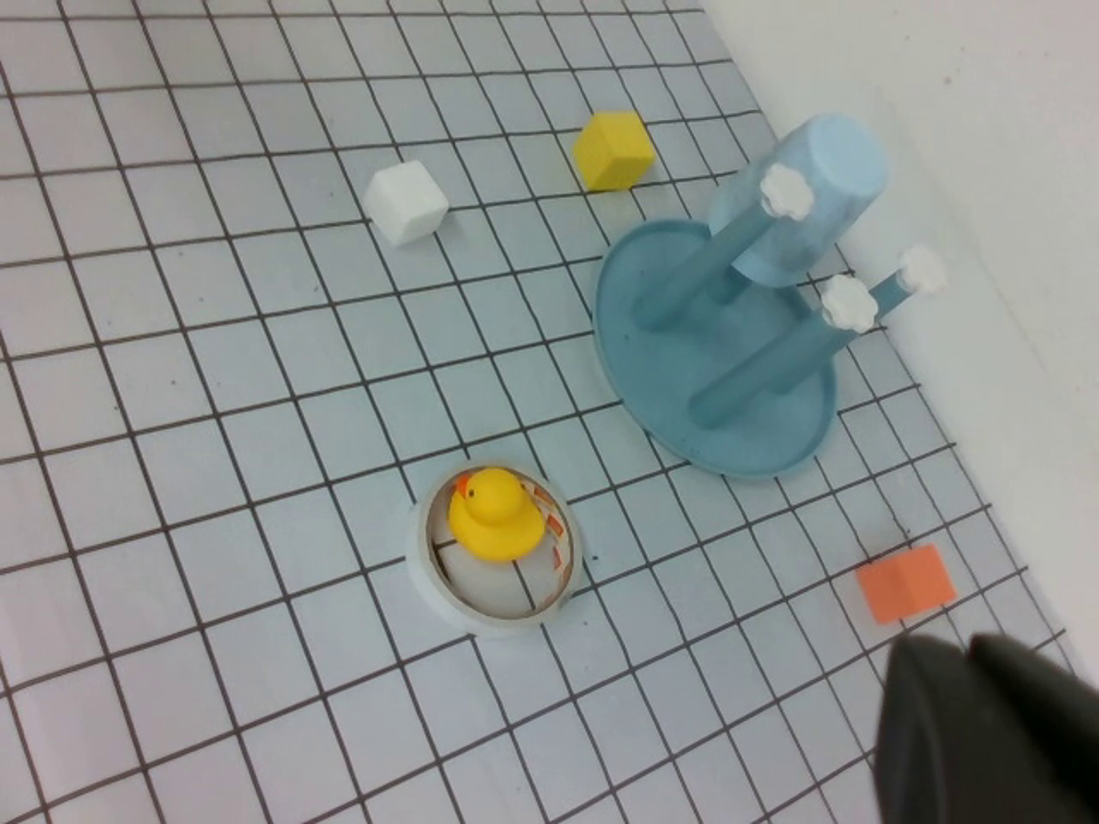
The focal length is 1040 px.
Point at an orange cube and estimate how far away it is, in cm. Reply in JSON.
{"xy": [905, 586], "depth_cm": 63.2}
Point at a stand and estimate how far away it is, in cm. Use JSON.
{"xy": [722, 404], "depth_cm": 62.2}
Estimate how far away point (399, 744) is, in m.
0.484
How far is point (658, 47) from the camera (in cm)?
77.8
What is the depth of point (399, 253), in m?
0.596
